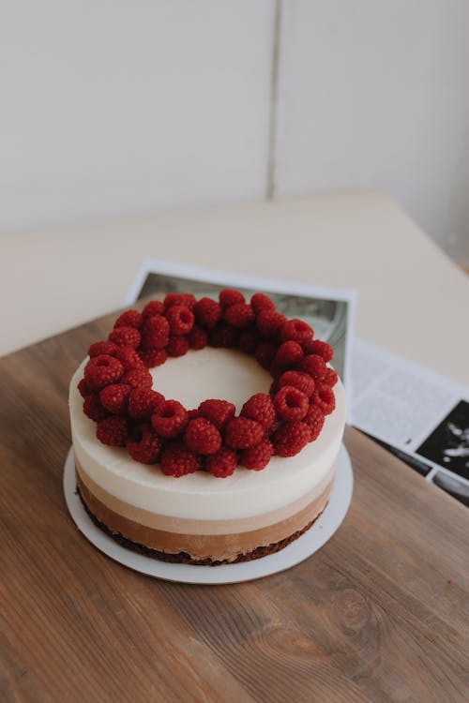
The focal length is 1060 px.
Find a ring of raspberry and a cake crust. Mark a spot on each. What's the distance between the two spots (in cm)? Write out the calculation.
Ring of raspberry: at (213, 416), depth ≈ 67.3 cm
Cake crust: at (186, 555), depth ≈ 71.4 cm
Gap across the image ≈ 9.7 cm
Depth gap = 71.4 - 67.3 = 4.1 cm
Distance = √(gap across the image² + depth gap²) = √(9.7² + 4.1²) = 10.5 cm
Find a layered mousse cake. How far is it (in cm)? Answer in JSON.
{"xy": [206, 428], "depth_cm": 66.1}
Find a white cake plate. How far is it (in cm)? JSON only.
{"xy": [221, 571], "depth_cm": 71.3}
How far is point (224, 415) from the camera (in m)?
0.674
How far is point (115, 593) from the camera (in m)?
0.693
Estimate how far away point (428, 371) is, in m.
0.932
